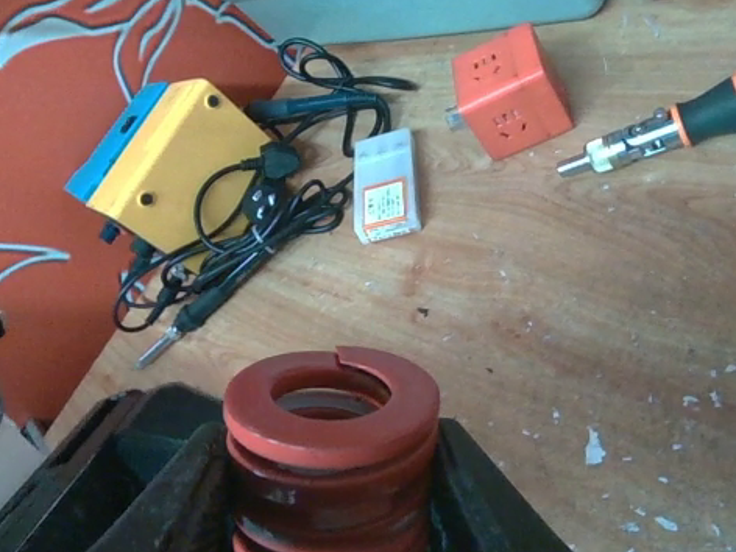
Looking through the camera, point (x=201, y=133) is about 51.7 centimeters away.
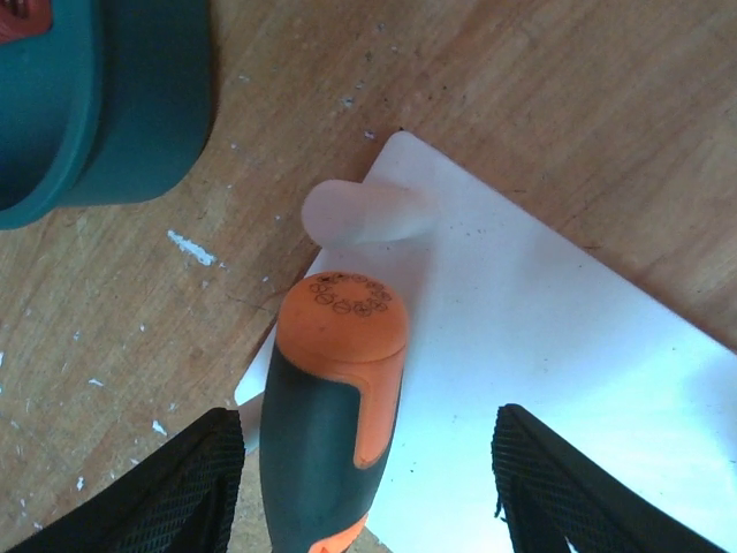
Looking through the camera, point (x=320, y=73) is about 16.1 centimeters away.
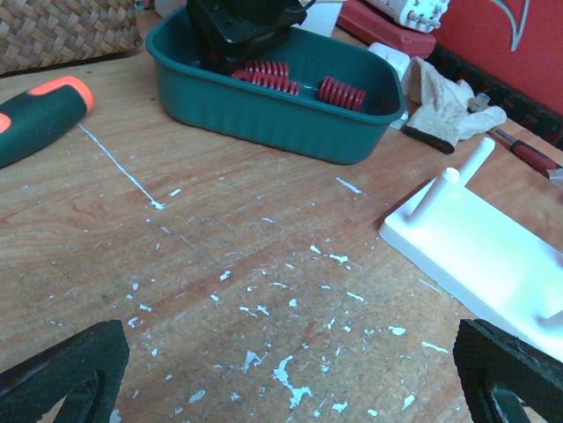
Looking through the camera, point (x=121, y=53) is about 39.2 centimeters away.
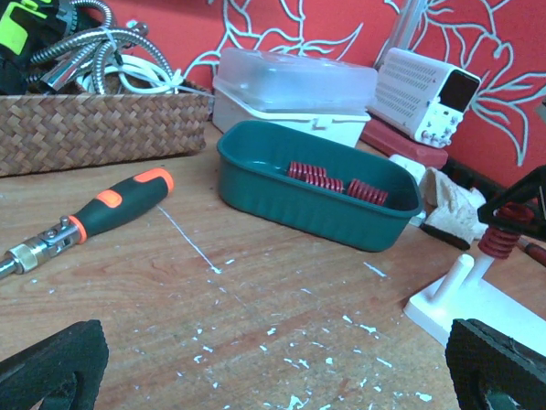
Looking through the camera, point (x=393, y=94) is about 74.7 centimeters away.
